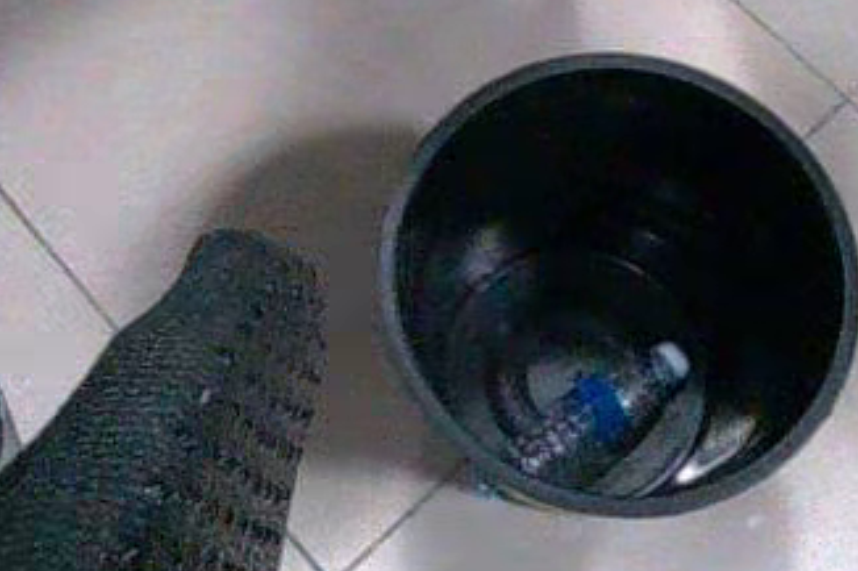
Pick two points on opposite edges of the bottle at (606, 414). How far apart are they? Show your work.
Actual size ~ 5.4 cm
Edges: (573, 381), (633, 441)
Apparent size = sqrt((633 - 573)**2 + (441 - 381)**2) = 85 px
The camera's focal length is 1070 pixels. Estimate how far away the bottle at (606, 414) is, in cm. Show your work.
Distance = focal length * actual size / apparent size = 1070 * 5.4 / 85 = 68.0 cm
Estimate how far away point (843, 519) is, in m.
0.711
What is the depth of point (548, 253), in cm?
73.2
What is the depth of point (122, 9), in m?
0.827
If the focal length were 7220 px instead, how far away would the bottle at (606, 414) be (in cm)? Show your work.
Distance = focal length * actual size / apparent size = 7220 * 5.4 / 85 = 458.7 cm
